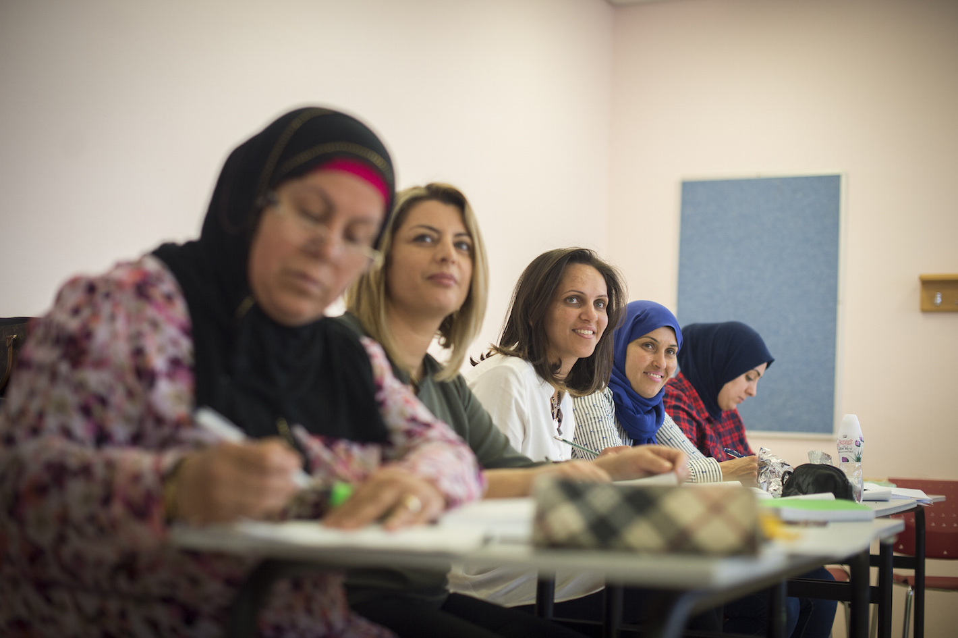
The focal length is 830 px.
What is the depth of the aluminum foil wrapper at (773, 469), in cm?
246.1
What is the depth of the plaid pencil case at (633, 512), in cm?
79.0
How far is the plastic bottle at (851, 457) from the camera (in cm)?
240.4
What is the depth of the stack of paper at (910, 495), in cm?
271.9
